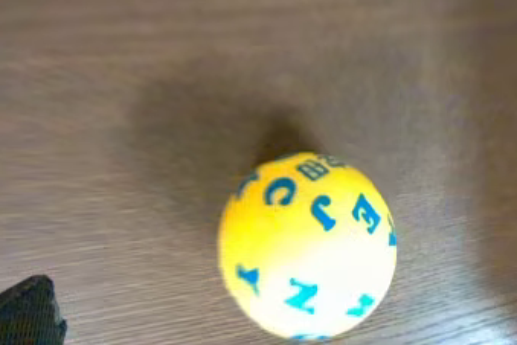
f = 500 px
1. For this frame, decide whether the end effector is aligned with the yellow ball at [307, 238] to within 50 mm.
yes
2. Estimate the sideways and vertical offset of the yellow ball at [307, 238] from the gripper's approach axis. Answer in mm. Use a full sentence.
Move the gripper 3 mm to the right and 29 mm down.
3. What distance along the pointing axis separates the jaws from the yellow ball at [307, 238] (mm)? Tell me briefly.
54 mm from the fingertips.
